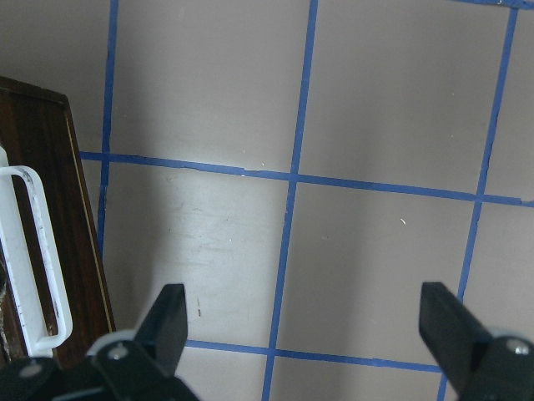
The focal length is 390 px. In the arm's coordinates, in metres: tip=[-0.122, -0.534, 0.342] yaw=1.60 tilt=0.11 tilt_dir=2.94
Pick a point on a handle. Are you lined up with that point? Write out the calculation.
Handle: pixel (39, 342)
Going straight down, the gripper lands at: (282, 202)
Offset right in the image: about -0.218 m
Offset up in the image: about -0.101 m
Image right, in the arm's axes = (cos(yaw), sin(yaw)) = (cos(1.60), sin(1.60)) = (-0.029, 1.000)
Image up, in the arm's axes = (-sin(yaw), cos(yaw)) = (-1.000, -0.029)
Move = offset right * image right + offset up * image up = -0.218 * (-0.029, 1.000) + (-0.101) * (-1.000, -0.029) = (0.107, -0.215) m
Goal = tip + move = (-0.122, -0.534) + (0.107, -0.215) = (-0.015, -0.749) m
Distance to move = sqrt(0.107^2 + (-0.215)^2) = 0.240 m
Lined up (within 0.02 m)? 0.240 >= 0.02, so no
